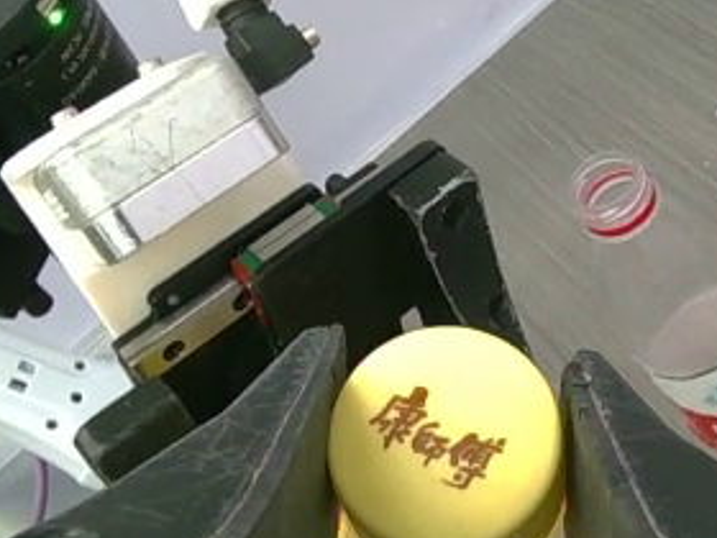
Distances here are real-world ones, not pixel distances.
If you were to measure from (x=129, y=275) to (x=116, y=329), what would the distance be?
1.9 cm

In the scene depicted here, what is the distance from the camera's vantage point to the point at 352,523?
127 mm

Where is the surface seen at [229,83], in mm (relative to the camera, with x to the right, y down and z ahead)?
(-25, -36, 198)

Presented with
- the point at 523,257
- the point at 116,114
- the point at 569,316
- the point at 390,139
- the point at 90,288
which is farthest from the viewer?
the point at 390,139

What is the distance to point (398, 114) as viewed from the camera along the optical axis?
2.944ft

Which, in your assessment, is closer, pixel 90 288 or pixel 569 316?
pixel 90 288

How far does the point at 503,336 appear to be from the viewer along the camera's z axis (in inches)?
10.52

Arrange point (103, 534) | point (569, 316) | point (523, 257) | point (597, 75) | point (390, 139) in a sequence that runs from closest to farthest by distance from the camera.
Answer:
point (103, 534), point (569, 316), point (523, 257), point (597, 75), point (390, 139)

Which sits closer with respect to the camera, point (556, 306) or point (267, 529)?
point (267, 529)

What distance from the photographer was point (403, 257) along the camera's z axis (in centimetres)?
26.8

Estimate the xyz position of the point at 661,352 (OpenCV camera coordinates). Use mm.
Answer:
(127, 35, 409)

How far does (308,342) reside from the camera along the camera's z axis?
14.2cm

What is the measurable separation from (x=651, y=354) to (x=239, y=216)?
0.235 meters

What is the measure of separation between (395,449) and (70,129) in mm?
106

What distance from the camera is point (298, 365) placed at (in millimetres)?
131

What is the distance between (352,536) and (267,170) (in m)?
0.105

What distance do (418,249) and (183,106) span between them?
83 millimetres

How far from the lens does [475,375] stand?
127 millimetres

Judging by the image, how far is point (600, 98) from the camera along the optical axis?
717 mm

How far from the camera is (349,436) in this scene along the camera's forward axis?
0.419 ft

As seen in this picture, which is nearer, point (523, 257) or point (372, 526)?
point (372, 526)

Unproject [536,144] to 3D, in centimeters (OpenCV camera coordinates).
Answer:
(13.1, -9.1, 72.8)

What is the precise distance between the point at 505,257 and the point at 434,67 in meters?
0.267
